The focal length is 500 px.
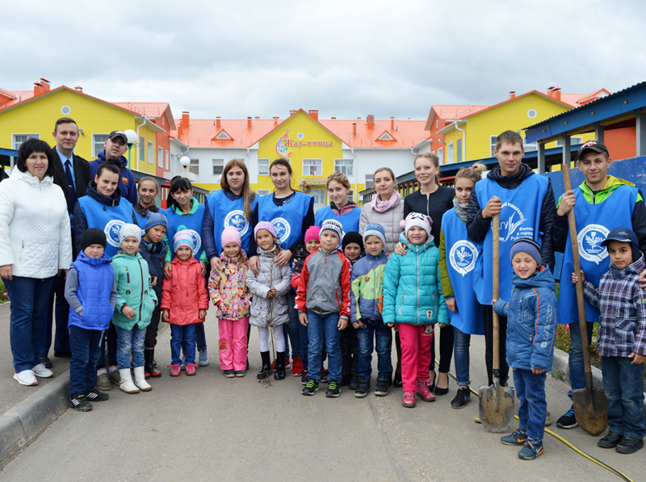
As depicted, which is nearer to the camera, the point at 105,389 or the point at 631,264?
the point at 631,264

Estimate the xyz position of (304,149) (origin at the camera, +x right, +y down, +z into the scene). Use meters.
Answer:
(-1.69, -8.49, 46.38)

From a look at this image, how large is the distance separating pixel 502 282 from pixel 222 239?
2872 millimetres

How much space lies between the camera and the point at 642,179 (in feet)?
21.6

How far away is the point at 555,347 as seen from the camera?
5.91 metres

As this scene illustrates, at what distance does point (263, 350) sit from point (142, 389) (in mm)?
1246

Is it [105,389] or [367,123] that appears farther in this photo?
[367,123]

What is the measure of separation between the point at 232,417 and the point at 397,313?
169cm

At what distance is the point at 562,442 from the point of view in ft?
12.1

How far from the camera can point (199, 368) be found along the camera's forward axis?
5699 mm

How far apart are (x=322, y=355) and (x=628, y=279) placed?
9.17 ft

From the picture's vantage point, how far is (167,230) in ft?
18.8

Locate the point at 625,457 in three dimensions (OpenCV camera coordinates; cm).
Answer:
(207, 148, 341)

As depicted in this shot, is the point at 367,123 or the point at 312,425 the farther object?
the point at 367,123

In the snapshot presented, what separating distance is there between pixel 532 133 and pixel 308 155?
35349 mm

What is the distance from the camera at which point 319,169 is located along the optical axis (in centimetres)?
4641

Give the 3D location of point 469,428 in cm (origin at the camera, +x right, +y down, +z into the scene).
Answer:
(116, 148, 394)

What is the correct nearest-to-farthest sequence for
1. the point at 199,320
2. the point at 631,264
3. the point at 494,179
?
the point at 631,264, the point at 494,179, the point at 199,320

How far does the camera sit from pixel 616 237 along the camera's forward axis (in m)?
3.52

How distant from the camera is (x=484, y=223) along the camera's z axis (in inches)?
160

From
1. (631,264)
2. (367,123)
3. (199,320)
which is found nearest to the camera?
(631,264)

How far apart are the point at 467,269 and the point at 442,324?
59cm

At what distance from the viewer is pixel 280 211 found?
18.0 ft
